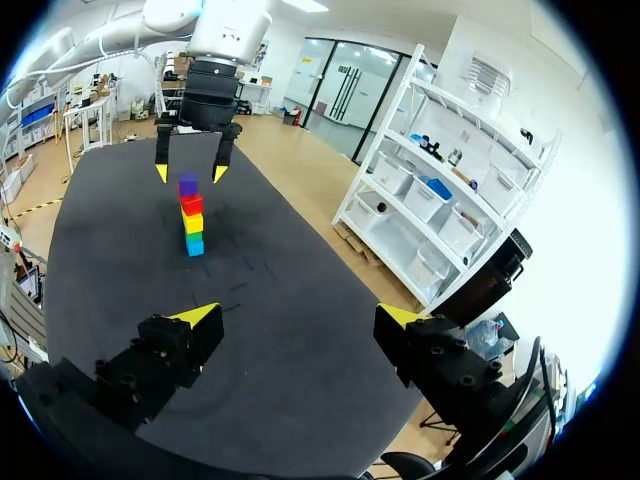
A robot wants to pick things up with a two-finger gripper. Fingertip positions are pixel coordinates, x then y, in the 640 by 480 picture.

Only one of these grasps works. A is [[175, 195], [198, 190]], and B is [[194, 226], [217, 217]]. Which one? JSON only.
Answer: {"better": "A", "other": "misses"}

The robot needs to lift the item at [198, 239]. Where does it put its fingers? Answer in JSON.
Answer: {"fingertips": [[177, 198], [198, 189]]}

